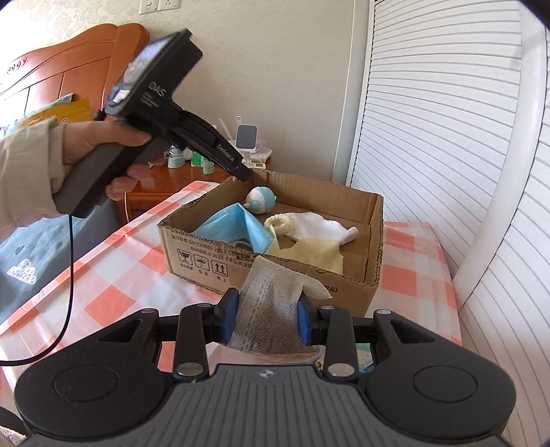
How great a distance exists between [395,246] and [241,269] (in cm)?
27.6

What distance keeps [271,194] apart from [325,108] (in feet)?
2.194

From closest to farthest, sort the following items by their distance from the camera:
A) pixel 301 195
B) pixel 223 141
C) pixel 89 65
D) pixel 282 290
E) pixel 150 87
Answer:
pixel 282 290, pixel 150 87, pixel 223 141, pixel 301 195, pixel 89 65

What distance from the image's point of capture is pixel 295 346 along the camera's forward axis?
13.2 cm

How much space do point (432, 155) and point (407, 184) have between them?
124 millimetres

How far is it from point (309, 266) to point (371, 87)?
816 mm

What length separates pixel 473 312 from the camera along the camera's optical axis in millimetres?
286

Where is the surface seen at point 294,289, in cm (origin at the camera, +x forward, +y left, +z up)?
(14.3, -1.4, -3.0)

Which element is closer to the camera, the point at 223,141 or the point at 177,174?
the point at 223,141

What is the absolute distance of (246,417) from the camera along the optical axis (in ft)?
0.147

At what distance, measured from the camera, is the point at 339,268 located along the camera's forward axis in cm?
31.5

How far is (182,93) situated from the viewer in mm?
839

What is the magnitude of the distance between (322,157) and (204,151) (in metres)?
0.878

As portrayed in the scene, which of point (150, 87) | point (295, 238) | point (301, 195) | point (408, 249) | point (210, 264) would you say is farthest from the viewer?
point (301, 195)

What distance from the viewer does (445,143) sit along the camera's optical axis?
40.8 centimetres

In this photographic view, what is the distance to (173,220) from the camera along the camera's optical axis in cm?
30.1

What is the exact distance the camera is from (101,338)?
0.225 ft

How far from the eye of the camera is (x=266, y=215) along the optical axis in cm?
43.5

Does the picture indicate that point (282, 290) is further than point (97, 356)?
Yes

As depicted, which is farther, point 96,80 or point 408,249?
point 96,80

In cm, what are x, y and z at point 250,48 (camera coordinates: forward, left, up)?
(75.5, 6.8, 68.5)

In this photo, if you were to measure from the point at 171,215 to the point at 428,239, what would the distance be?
0.443 metres

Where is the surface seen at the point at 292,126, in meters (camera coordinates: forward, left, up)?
(0.934, -0.092, 0.426)
